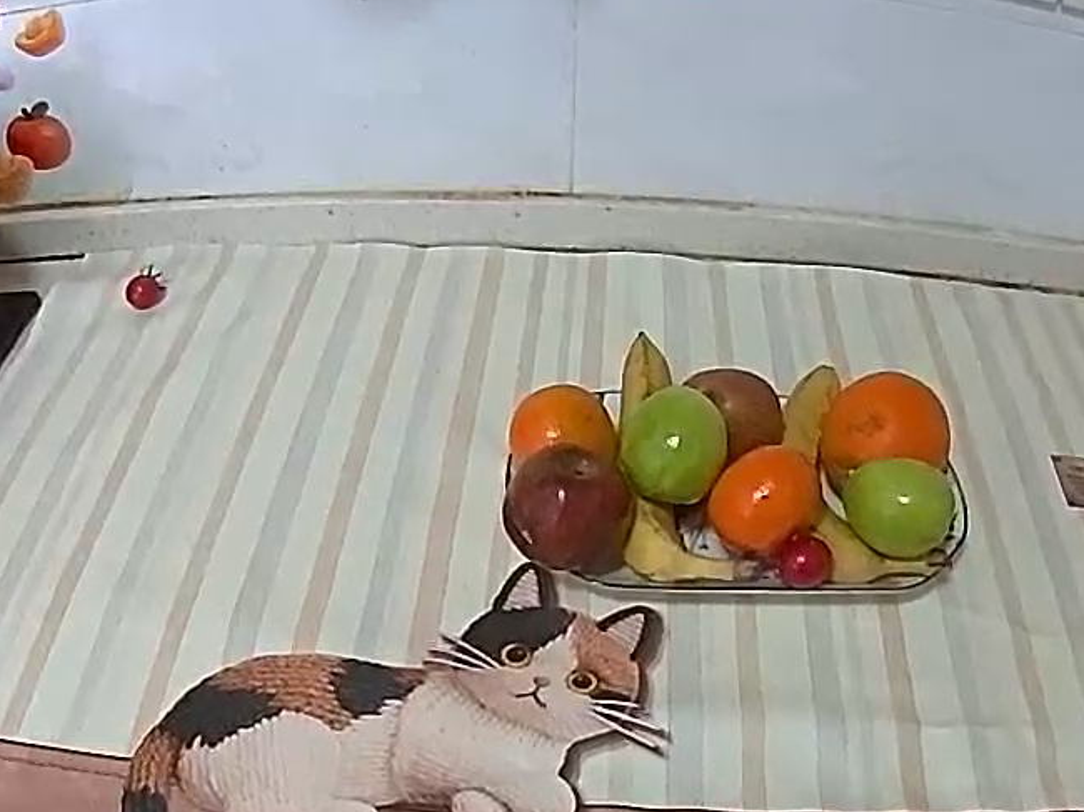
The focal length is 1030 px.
### If the dark red apple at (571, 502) and the small red fruit at (801, 562) got mixed up and traded places, where would the dark red apple sit relative to the small red fruit at (801, 562) afterward, left or right?
right

### After a horizontal mirror of the image, is the small red fruit at (801, 562) found to the right or left of the dark red apple?
left

